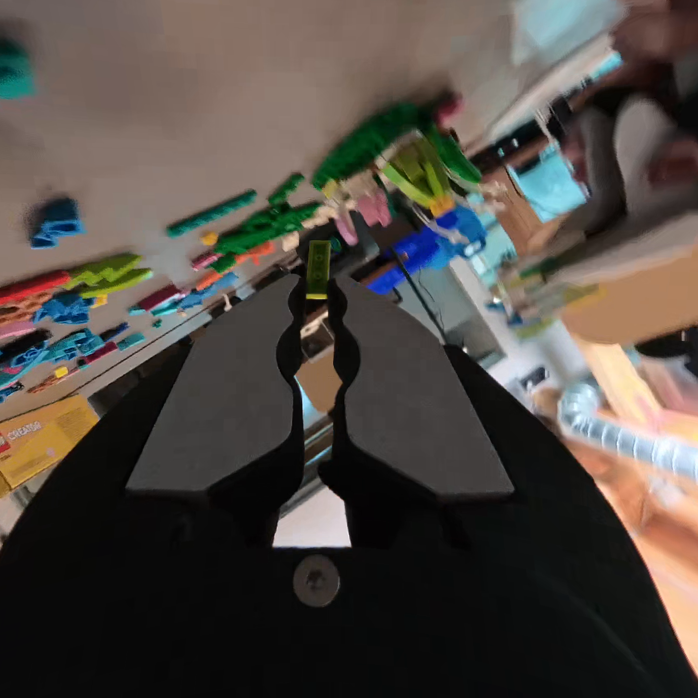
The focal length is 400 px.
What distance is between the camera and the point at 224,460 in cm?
7.0

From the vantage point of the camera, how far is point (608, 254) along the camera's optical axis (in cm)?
16.7

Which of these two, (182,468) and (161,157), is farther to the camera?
(161,157)

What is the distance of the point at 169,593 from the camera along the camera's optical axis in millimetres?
51

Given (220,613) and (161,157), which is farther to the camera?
(161,157)

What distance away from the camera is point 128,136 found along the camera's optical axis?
9.4cm

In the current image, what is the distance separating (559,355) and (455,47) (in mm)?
4734

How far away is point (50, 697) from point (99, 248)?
0.14 meters

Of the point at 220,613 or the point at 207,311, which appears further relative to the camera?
the point at 207,311

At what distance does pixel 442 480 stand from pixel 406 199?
19.9 cm

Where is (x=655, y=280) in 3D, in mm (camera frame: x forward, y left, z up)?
(558, -407, 96)

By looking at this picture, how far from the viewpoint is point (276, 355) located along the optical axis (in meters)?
0.09

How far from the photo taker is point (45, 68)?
2.46 inches

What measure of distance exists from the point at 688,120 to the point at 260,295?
16.3 cm

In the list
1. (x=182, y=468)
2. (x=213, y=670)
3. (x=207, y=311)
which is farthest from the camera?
(x=207, y=311)

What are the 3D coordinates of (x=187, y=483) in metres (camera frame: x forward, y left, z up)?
(0.066, 0.027, -0.022)

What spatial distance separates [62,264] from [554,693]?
0.17 m

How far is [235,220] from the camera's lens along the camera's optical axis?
21.7 cm

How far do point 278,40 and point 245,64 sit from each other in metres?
0.01

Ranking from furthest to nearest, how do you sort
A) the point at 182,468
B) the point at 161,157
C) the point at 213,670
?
the point at 161,157, the point at 182,468, the point at 213,670

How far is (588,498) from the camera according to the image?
0.07 meters

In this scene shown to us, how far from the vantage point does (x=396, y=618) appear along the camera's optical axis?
0.05 m

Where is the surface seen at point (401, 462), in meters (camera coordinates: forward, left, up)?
(0.072, -0.009, -0.019)
